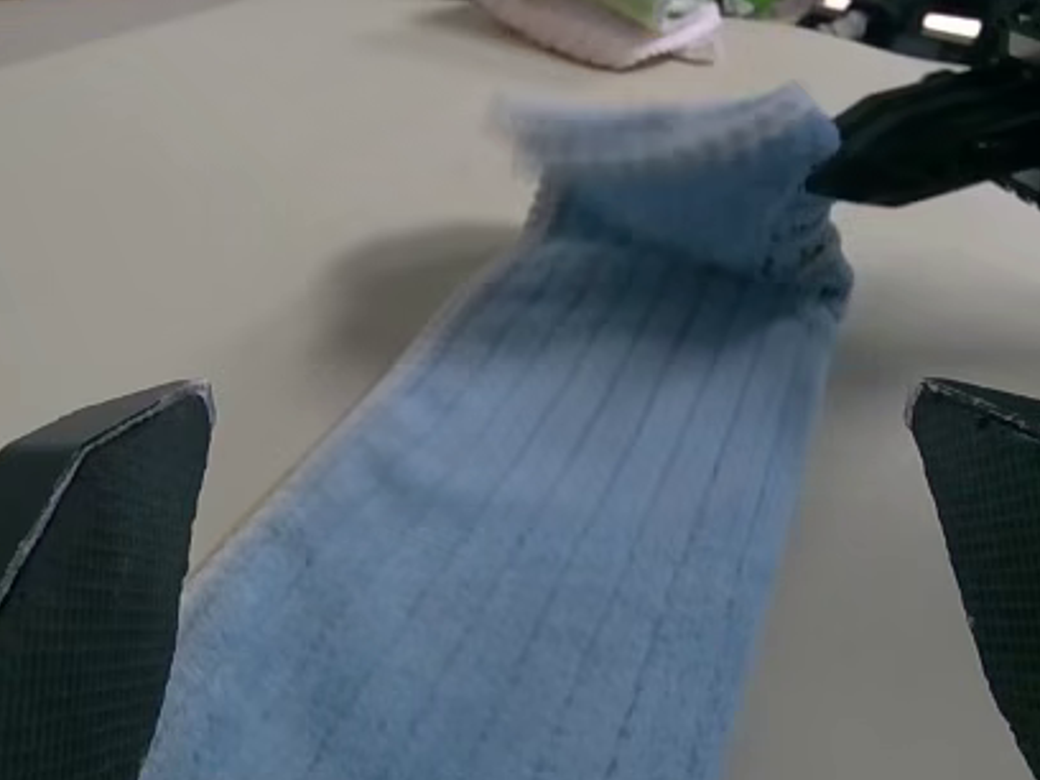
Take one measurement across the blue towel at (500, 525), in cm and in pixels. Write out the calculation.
Real size ≈ 11.1 cm
Edges: (302, 472), (765, 598)
Size in pixels = √((765 - 302)² + (598 - 472)²) = 480 px
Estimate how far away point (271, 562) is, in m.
0.212
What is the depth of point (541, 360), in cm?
29.4
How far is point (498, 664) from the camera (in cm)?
19.7
